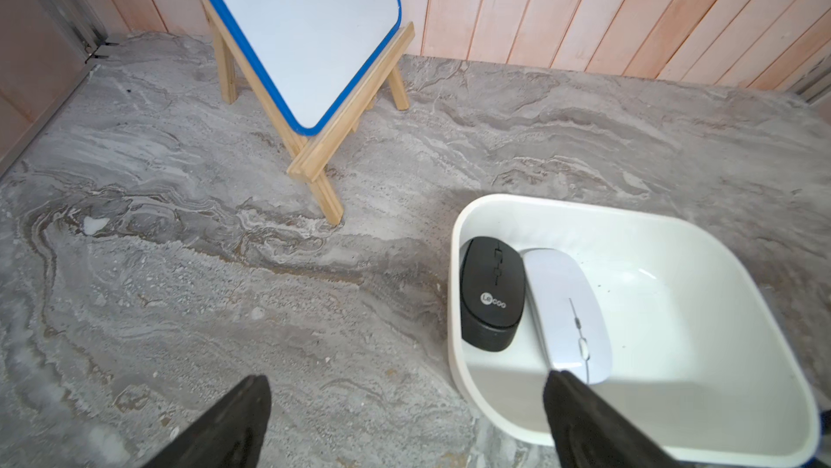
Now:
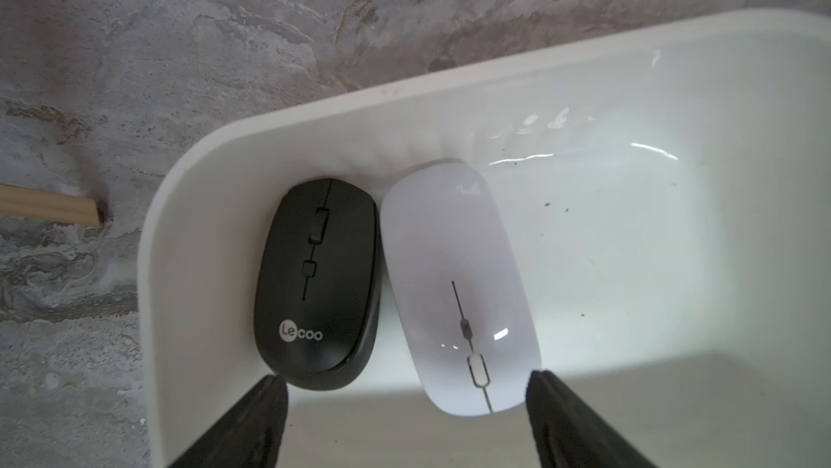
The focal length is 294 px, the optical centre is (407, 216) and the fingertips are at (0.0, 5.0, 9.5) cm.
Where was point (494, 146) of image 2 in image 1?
[575, 250]
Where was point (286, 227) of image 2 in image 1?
[480, 252]
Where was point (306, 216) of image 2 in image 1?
[490, 250]
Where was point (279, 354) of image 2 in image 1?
[474, 311]
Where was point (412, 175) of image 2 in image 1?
[536, 250]
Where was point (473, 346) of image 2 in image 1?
[582, 333]
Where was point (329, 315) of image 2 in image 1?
[509, 296]
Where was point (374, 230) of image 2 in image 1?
[523, 269]
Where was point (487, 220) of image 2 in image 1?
[579, 279]
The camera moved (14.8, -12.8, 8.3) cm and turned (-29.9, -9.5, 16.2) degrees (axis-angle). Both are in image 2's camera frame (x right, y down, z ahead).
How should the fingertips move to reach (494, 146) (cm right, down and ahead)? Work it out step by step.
Match in image 1: (575, 250)
Lens distortion: small
Without the rotation = (575, 250) rotated by (29.9, 9.5, -16.2) degrees = (657, 11)
Parallax in x = 657 - 494 = 163 px
Pixels from centre = 657 - 407 = 250 px
Depth = (focal length × move right - pixels from centre × move ahead) / parallax = (294 × 14.8 - 250 × 8.3) / 163 = (4351.2 - 2075) / 163 = 2276.2 / 163 = 14.0 cm
Right of the camera ≈ 4.1 cm
Down from the camera ≈ -3.1 cm
Offset = (right, down, depth) - fingertips = (4.1, -3.1, 14.0) - (0.0, 5.0, 9.5) = (4.1, -8.1, 4.5) cm
Would the fingertips close on that exact spot? no
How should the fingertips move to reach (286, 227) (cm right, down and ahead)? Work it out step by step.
Match in image 1: (480, 252)
Lens distortion: small
Without the rotation = (480, 252) rotated by (29.9, 9.5, -16.2) degrees = (530, 56)
Parallax in x = 530 - 286 = 244 px
Pixels from centre = 530 - 407 = 123 px
Depth = (focal length × move right - pixels from centre × move ahead) / parallax = (294 × 14.8 - 123 × 8.3) / 244 = (4351.2 - 1020.9) / 244 = 3330.3 / 244 = 13.6 cm
Right of the camera = (x - centre x) × depth / focal length = (286 - 407) × 13.6 / 294 = -5.6 cm
Down from the camera = (y - centre y) × depth / focal length = (227 - 216) × 13.6 / 294 = 0.5 cm
Offset = (right, down, depth) - fingertips = (-5.6, 0.5, 13.6) - (0.0, 5.0, 9.5) = (-5.6, -4.5, 4.1) cm
Would the fingertips close on that exact spot? no
